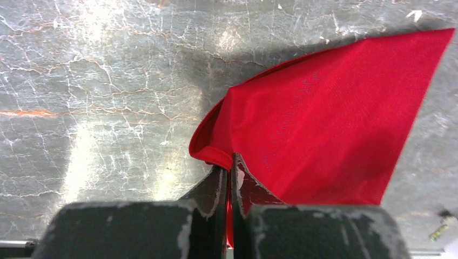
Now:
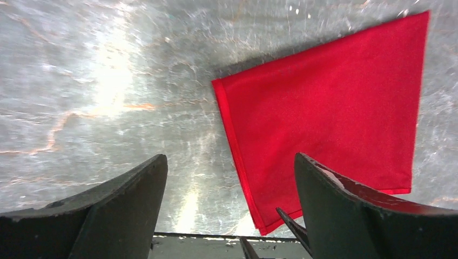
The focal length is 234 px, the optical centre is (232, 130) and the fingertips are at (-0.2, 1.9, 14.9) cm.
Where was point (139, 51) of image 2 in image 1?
[10, 37]
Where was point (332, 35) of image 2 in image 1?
[311, 36]
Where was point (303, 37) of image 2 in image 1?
[269, 36]
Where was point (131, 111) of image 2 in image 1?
[19, 118]
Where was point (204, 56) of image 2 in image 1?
[119, 52]
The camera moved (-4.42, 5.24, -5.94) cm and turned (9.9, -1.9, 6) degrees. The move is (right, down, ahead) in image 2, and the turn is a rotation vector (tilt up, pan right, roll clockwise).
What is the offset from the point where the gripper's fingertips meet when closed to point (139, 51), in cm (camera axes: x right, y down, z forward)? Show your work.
In image 1: (10, 37)
Lens distortion: small
Without the rotation = (10, 37) rotated by (-9.9, 1.9, -6) degrees = (27, 104)
Shift in x = 27 - 139 = -112 px
Pixels from centre = 27 - 232 = -205 px
Depth = (focal length × move right - pixels from centre × move ahead) / shift = (234 × (-4.42) - (-205) × (-5.94)) / (-112) = (-1034.28 - 1217.7) / (-112) = -2251.98 / (-112) = 20.1 cm
Right of the camera = (x - centre x) × depth / focal length = (139 - 232) × 20.1 / 234 = -8.0 cm
Down from the camera = (y - centre y) × depth / focal length = (51 - 130) × 20.1 / 234 = -6.8 cm
From the fingertips = (right, down, depth) - fingertips = (-8.0, -6.8, 20.1) - (-0.2, 1.9, 14.9) = (-7.8, -8.7, 5.2) cm
Would the fingertips close on that exact spot? no
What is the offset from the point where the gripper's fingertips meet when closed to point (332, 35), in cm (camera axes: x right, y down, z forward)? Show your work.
In image 1: (311, 36)
Lens distortion: small
Without the rotation = (311, 36) rotated by (-9.9, 1.9, -6) degrees = (307, 72)
Shift in y = 72 - 35 = 37 px
Pixels from centre = 72 - 130 = -58 px
Depth = (focal length × move down - pixels from centre × move ahead) / shift = (234 × 5.24 - (-58) × (-5.94)) / 37 = (1226.16 - 344.52) / 37 = 881.64 / 37 = 23.8 cm
Right of the camera = (x - centre x) × depth / focal length = (332 - 232) × 23.8 / 234 = 10.2 cm
Down from the camera = (y - centre y) × depth / focal length = (35 - 130) × 23.8 / 234 = -9.7 cm
From the fingertips = (right, down, depth) - fingertips = (10.2, -9.7, 23.8) - (-0.2, 1.9, 14.9) = (10.4, -11.6, 8.9) cm
Would the fingertips close on that exact spot? no
